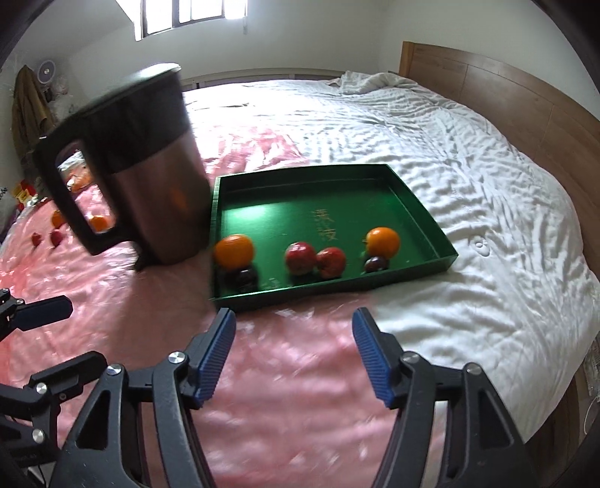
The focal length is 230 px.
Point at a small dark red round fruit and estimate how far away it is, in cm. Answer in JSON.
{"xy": [332, 258], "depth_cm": 24.4}
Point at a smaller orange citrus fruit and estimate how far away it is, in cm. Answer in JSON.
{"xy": [234, 251], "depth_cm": 24.0}
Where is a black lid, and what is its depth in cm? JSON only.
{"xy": [134, 121], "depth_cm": 14.4}
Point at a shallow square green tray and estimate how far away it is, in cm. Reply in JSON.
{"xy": [323, 205], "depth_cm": 34.4}
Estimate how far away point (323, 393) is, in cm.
15.7
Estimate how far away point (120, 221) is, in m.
0.212
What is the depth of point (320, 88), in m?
1.020
